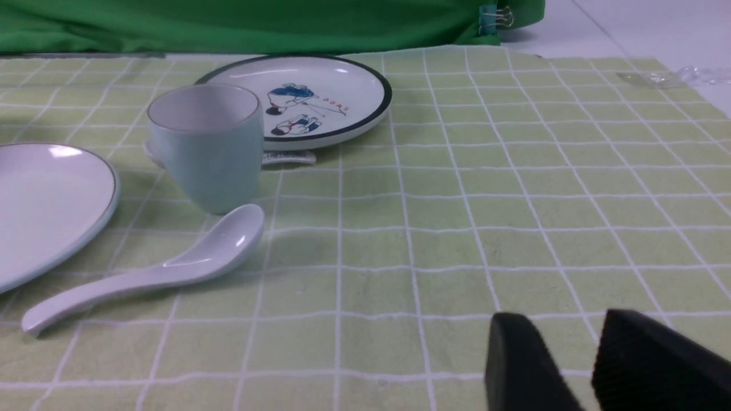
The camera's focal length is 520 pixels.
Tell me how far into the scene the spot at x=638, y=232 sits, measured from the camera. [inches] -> I'd say 14.4 in.
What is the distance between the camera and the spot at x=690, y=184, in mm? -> 415 mm or so.
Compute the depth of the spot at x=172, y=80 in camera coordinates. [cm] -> I'd estimate 57.9 cm.
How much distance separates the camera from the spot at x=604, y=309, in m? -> It's about 0.305 m away.
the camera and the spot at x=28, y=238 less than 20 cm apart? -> no
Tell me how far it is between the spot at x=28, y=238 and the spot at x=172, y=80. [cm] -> That's roughly 29.2 cm.
